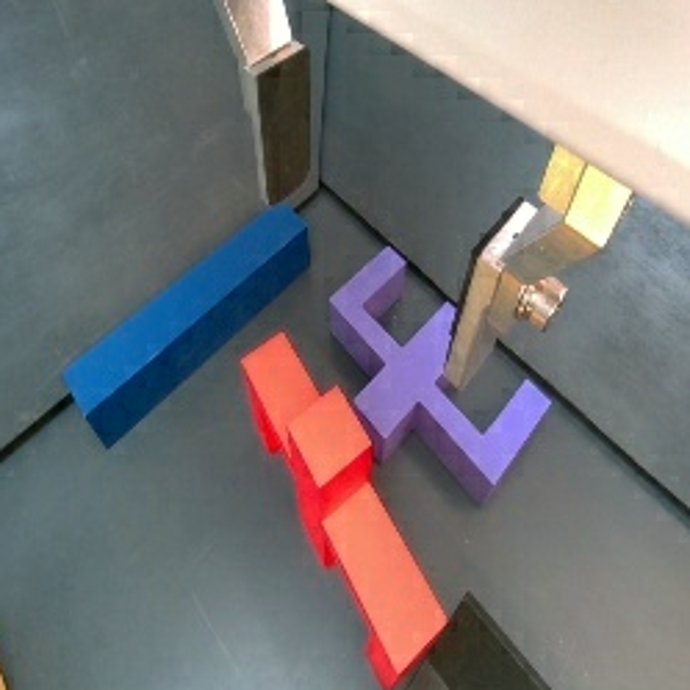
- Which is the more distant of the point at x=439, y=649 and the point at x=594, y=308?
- the point at x=594, y=308
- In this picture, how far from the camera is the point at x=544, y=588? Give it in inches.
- ~10.7in
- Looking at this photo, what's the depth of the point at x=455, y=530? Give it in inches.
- ~11.3in
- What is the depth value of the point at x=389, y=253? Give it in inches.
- ~14.2in
